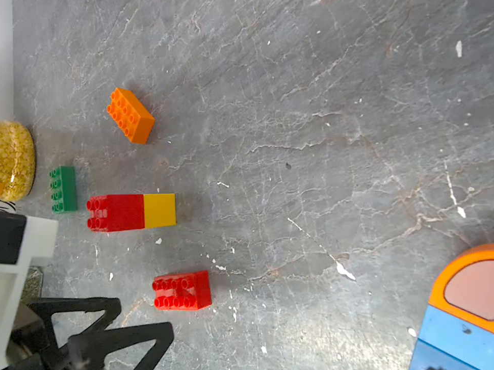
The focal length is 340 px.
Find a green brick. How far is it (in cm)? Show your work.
Pixel: (61, 176)
Endpoints: (61, 166), (64, 212)
Apparent span = √((64 − 61)² + (212 − 166)²) = 46 px
Actual span ≈ 6.4 cm
Depth = focal length × actual span ÷ apparent span = 340 × 6.4 ÷ 46 = 47.3 cm
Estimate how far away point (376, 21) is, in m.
0.23
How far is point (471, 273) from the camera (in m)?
0.17
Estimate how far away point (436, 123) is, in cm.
20.9
